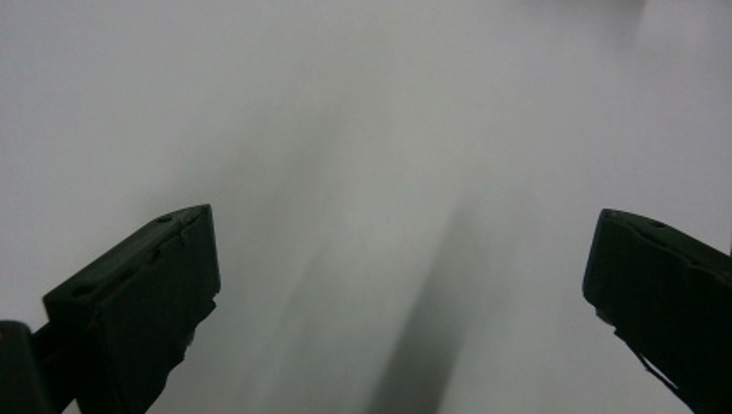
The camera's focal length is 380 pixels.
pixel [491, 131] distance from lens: 6.7 inches
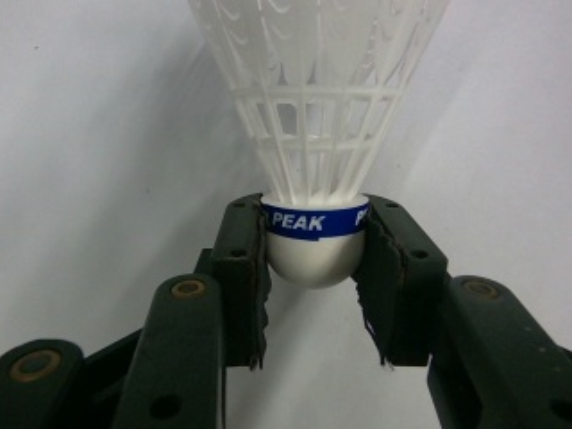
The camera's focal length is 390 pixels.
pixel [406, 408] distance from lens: 5.4 inches
